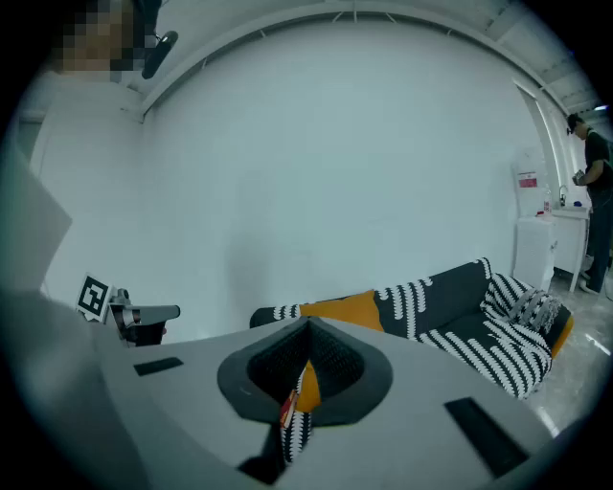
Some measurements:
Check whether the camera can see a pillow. yes
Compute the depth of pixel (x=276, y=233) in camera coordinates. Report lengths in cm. ~77.5 centimetres
